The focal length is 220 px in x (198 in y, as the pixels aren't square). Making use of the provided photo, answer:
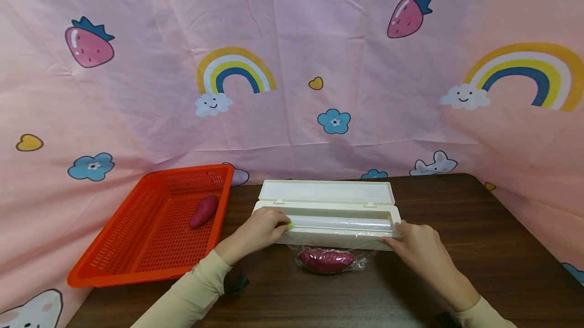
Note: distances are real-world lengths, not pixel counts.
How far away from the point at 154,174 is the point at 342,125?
566 millimetres

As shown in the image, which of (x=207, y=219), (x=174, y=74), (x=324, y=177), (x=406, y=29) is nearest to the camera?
(x=406, y=29)

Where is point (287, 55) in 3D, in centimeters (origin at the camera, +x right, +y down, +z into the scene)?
(-2.8, -25.4, 46.6)

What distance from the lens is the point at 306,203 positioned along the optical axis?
538 millimetres

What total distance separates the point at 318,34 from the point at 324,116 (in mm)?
196

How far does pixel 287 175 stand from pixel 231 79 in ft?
1.131

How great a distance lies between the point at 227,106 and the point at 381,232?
1.615ft

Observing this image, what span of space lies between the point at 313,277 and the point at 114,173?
0.563 m

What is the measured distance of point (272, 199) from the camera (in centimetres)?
55.6

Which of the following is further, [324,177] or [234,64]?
[324,177]

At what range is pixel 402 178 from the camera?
2.332 feet

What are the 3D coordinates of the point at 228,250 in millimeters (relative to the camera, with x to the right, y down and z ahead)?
(-122, 165, 372)

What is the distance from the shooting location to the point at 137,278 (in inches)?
17.54

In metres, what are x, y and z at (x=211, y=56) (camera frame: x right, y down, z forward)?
(-0.196, -0.262, 0.482)

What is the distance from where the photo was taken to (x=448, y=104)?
0.539 meters

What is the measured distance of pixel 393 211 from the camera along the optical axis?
500 mm

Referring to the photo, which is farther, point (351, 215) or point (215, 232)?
point (351, 215)

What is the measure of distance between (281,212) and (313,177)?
28.1cm

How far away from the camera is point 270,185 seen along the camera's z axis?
1.940 ft

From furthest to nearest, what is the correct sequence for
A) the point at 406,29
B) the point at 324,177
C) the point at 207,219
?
the point at 324,177
the point at 207,219
the point at 406,29

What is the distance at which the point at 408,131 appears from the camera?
60.1cm

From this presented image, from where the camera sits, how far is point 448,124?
1.891 feet

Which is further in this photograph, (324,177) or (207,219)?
(324,177)
